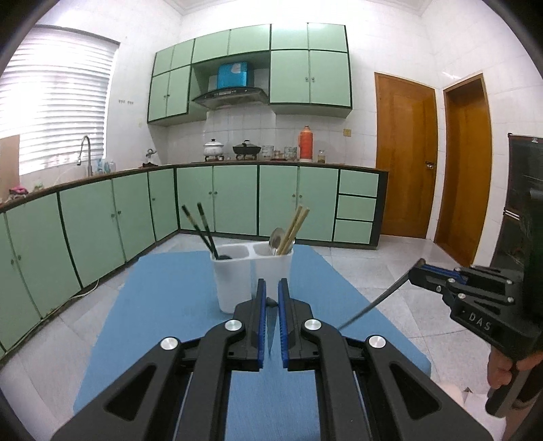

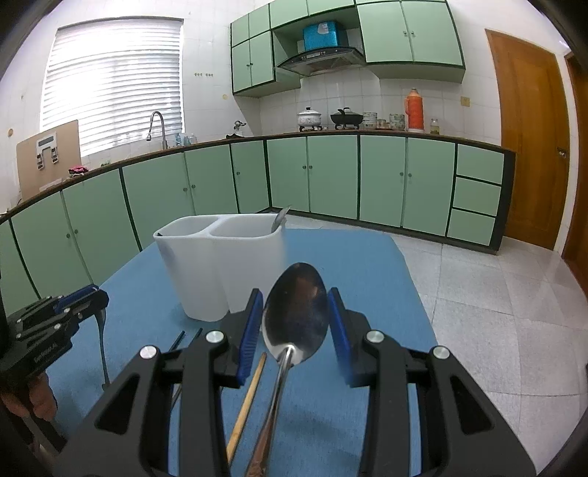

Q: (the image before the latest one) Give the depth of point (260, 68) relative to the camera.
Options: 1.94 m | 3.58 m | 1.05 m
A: 1.94 m
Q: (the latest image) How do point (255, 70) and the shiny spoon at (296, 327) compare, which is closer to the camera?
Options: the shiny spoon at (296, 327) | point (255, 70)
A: the shiny spoon at (296, 327)
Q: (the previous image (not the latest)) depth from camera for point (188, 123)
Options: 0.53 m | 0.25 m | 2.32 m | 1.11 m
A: 2.32 m
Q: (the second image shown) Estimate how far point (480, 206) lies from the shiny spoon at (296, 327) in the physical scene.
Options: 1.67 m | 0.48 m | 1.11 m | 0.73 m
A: 1.67 m
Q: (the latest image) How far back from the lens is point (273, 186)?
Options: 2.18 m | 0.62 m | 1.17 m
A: 2.18 m
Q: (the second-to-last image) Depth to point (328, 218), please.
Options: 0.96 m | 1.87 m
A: 1.87 m
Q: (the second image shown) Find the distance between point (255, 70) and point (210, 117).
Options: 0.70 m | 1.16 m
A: 0.70 m
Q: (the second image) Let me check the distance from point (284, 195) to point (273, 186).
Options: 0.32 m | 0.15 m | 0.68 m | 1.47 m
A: 0.15 m
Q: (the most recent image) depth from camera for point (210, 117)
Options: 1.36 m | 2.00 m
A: 2.00 m
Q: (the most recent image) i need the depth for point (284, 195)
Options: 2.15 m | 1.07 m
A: 2.15 m
